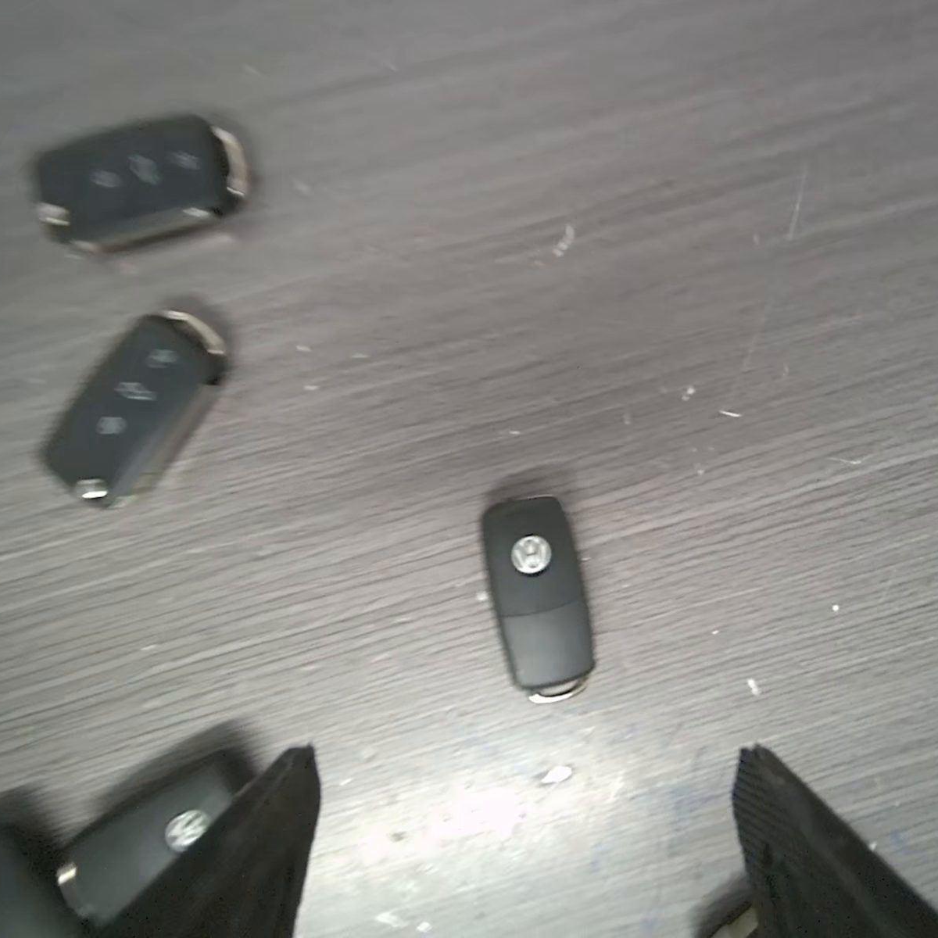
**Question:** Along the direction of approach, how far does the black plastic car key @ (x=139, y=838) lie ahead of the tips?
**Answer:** Approx. 4.6 cm.

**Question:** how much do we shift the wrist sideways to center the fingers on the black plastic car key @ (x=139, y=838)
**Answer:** Left 14.1 cm.

